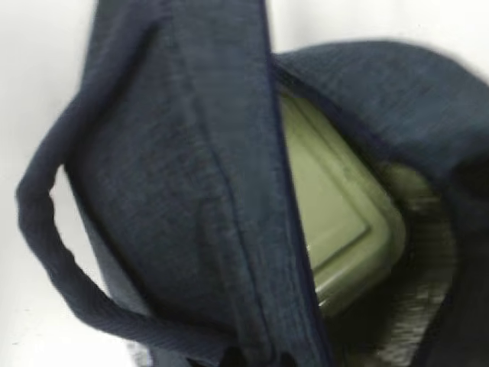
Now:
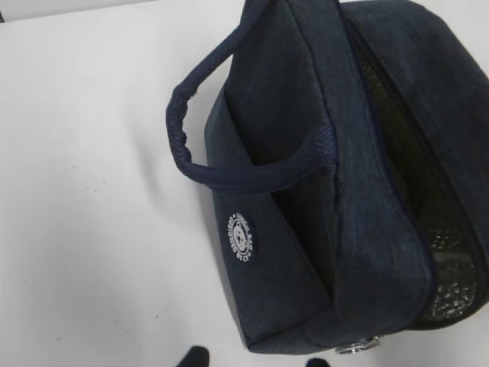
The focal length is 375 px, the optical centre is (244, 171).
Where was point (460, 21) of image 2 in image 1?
out of view
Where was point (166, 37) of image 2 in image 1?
out of view
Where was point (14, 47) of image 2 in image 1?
out of view
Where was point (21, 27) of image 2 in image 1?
out of view
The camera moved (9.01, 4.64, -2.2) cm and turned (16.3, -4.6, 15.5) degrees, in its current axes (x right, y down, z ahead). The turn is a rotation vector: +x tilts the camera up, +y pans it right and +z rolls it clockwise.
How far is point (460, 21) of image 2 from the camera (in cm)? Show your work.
Match in image 1: out of view, so can't triangulate
Estimated depth ~ 33.7 cm
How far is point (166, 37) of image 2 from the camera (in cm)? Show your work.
Match in image 1: out of view, so can't triangulate
Estimated depth ~ 26.8 cm
